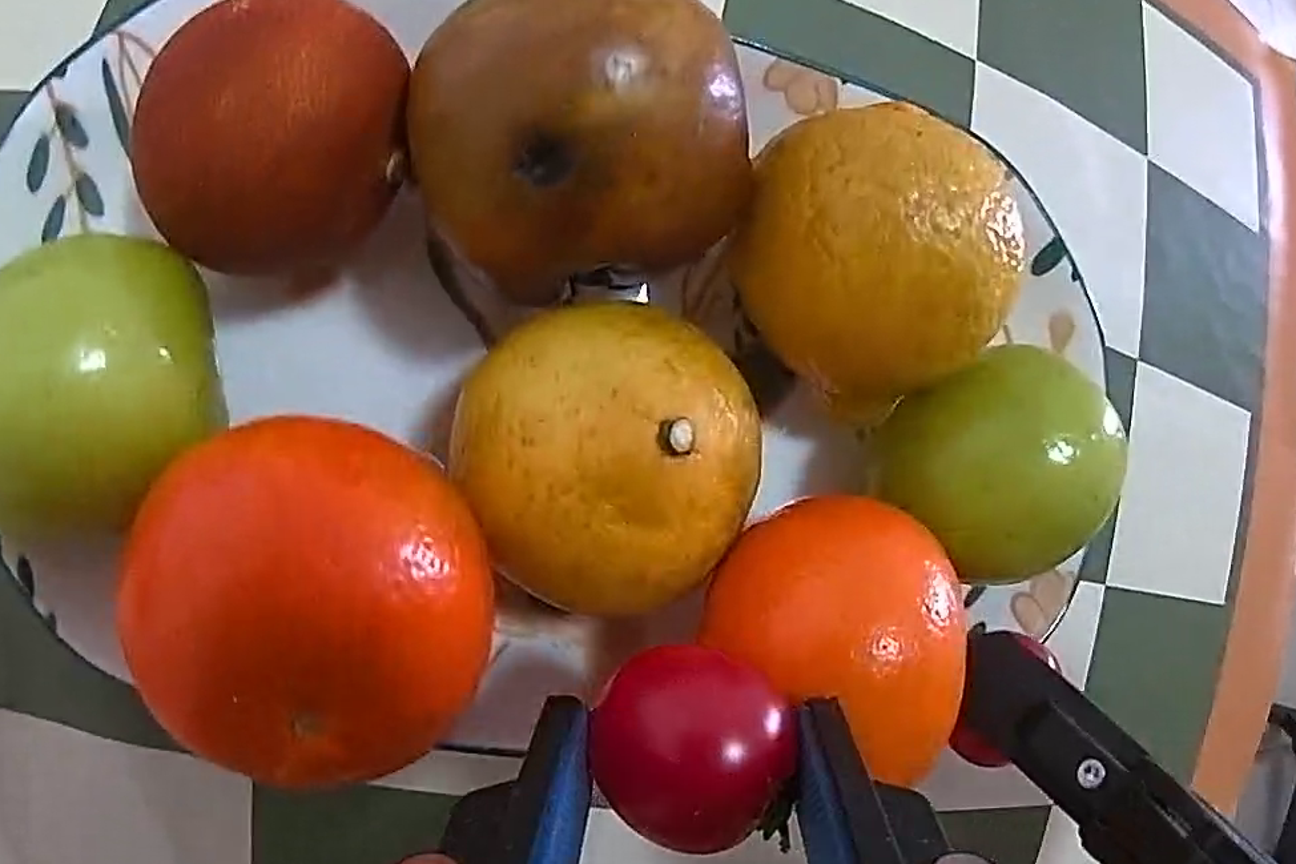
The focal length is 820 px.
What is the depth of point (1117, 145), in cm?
23.3
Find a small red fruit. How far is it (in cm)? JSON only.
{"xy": [691, 732], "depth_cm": 10.7}
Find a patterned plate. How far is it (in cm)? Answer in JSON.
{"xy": [381, 348], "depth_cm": 16.4}
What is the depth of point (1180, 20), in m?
0.244
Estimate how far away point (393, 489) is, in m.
0.112
